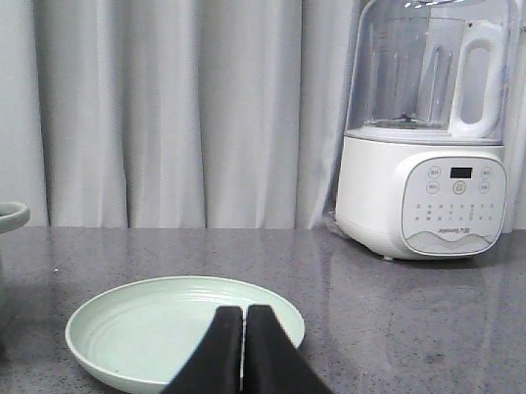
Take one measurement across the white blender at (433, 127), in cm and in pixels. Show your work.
Actual size ≈ 22.3 cm
Endpoints: (347, 122), (502, 132)
Size in the image = √((502 − 347)² + (132 − 122)²) = 155 px
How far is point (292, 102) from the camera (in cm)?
79.7
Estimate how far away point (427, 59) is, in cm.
70.2
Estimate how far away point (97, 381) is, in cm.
37.4
